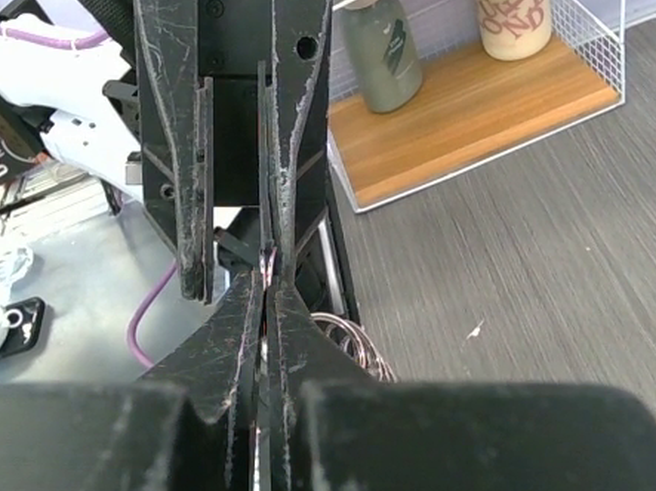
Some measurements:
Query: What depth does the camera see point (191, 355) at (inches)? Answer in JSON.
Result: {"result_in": 3.6}
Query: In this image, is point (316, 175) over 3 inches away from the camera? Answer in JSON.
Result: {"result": true}
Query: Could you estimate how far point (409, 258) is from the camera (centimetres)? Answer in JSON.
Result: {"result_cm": 59.8}
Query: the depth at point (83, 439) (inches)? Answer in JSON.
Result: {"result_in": 1.3}
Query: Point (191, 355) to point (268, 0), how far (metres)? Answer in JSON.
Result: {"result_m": 0.132}
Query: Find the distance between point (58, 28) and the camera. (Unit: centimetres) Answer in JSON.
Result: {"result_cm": 43.1}
